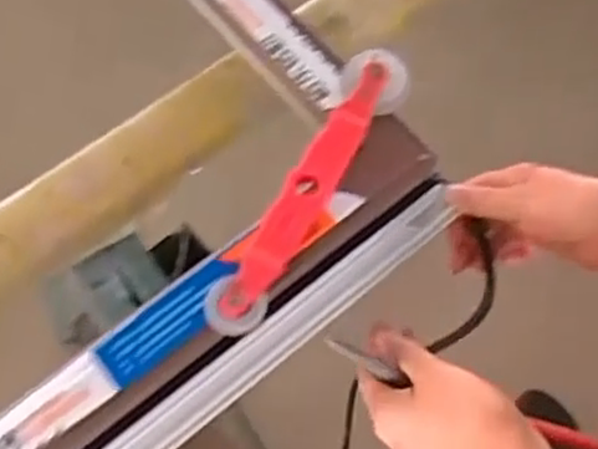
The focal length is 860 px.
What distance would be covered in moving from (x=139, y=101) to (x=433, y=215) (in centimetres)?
168.5

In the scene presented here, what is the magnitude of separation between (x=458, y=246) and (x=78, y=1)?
1.398 metres

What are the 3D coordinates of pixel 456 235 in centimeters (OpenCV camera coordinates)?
(11.2, 0.8, 60.9)

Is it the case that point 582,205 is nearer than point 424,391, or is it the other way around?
point 424,391

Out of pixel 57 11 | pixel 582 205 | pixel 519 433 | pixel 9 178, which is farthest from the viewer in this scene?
pixel 9 178

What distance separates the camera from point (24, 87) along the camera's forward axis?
1.929 metres

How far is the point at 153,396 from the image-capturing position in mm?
489

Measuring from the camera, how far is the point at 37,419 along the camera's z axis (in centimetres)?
45.9

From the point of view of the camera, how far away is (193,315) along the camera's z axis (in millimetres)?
482

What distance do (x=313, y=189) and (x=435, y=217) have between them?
0.412 ft

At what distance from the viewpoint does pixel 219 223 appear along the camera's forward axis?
896mm

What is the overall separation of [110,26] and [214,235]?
1.145 m

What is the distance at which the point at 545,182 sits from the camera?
0.559m

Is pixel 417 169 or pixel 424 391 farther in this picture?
pixel 417 169

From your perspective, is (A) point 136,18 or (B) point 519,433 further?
(A) point 136,18

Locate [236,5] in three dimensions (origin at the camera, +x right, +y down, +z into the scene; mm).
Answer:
(-42, -147, 573)

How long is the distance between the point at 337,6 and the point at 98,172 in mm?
231

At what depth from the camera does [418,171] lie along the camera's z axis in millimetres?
534

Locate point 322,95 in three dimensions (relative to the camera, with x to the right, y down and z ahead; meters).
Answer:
(0.015, -0.083, 0.549)

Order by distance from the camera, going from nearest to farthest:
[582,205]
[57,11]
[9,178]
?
1. [582,205]
2. [57,11]
3. [9,178]

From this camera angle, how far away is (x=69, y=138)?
2.082 meters

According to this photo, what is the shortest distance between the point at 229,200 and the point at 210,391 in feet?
1.162

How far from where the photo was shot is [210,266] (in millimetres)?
493
